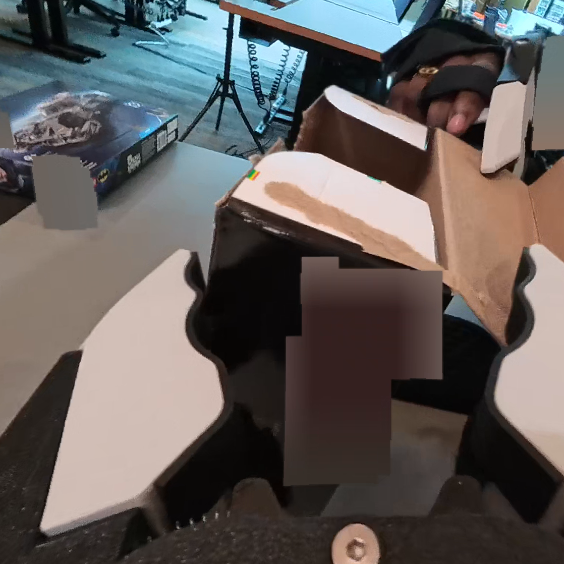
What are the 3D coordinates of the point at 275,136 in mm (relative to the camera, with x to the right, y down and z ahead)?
(-5, -939, 2626)

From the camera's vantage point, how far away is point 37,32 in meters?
2.859

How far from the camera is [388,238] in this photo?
0.108m

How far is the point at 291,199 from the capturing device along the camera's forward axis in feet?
0.363

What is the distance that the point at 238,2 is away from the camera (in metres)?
1.597

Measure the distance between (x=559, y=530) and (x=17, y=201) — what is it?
23.47 inches

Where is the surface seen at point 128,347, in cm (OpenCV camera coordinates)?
(-3.1, 1.3, 9.4)

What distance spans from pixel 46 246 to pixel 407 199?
445 mm

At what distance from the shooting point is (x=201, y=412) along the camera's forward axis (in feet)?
0.252

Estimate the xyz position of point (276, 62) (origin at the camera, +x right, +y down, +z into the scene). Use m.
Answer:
(-0.005, -2.047, 3.774)

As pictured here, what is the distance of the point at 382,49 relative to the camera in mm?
1559

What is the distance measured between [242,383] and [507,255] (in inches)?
4.11

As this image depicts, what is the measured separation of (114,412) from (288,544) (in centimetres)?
4.2

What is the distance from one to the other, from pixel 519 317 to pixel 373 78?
2214 millimetres

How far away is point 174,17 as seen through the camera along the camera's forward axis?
4.221m

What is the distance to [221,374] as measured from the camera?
0.275 feet

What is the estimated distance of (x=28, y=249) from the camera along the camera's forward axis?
1.538 feet
